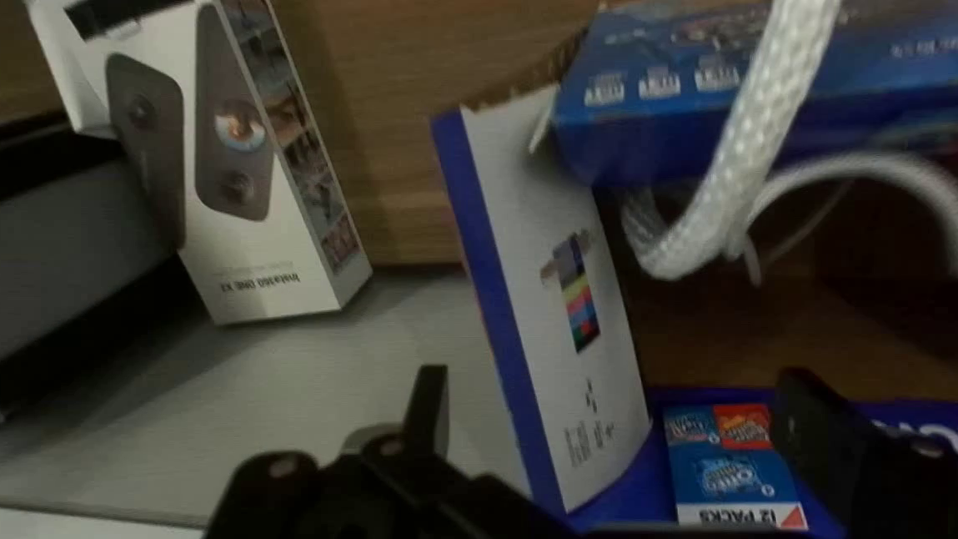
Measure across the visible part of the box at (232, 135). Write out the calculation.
True size ≈ 12.2 cm
Endpoints: (137, 173), (309, 106)
Apparent size = √((309 - 137)² + (173 - 106)²) = 185 px
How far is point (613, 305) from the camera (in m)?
0.235
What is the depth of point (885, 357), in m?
0.315
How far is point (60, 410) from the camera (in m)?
0.395
